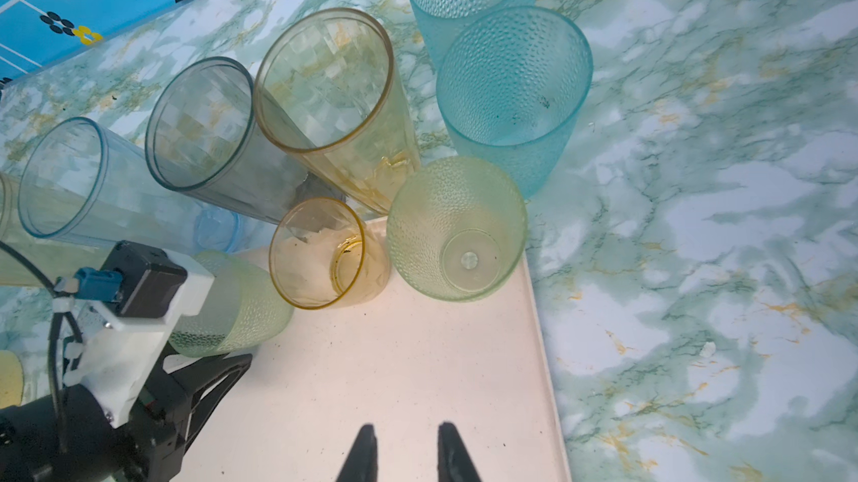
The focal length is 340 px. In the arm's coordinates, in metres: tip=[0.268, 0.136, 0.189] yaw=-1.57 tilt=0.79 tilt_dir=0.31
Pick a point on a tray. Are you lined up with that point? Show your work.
Tray: at (402, 363)
Where the gripper would land if it went straight down: (468, 383)
Offset right in the picture ≈ -0.052 m
Offset up in the picture ≈ 0.013 m
Picture right, in the arm's axes = (cos(yaw), sin(yaw)) = (cos(-1.57), sin(-1.57)) = (0.001, -1.000)
Picture up, in the arm's axes = (-sin(yaw), cos(yaw)) = (1.000, 0.001)
Move = offset right · picture right + offset up · picture up = -0.052 · (0.001, -1.000) + 0.013 · (1.000, 0.001) = (0.013, 0.052) m
Goal = tip + move = (0.268, 0.136) + (0.013, 0.052) = (0.281, 0.188) m
Distance to move = √(0.013² + 0.052²) = 0.054 m
Lined up (within 0.02 m)? 0.054 ≥ 0.02, so no
